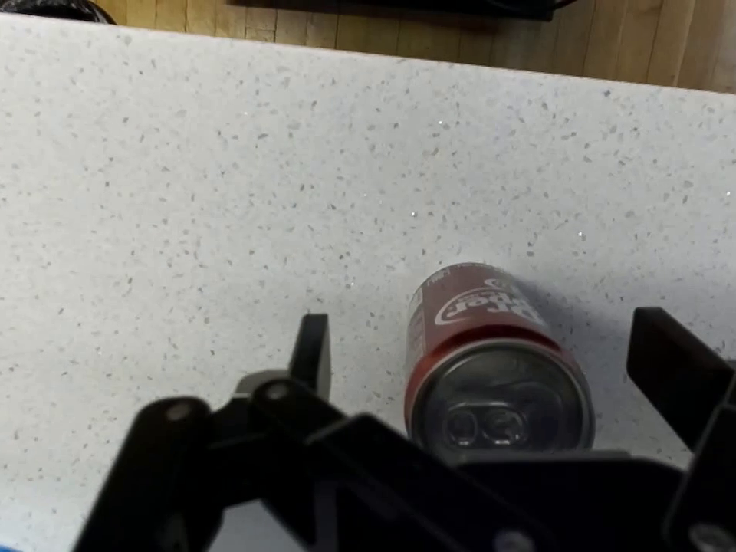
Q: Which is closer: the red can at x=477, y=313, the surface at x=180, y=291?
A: red can at x=477, y=313
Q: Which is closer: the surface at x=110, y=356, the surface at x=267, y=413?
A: surface at x=267, y=413
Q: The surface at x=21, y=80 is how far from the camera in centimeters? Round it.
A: 25
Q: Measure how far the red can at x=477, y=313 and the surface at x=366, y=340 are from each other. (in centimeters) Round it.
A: 9
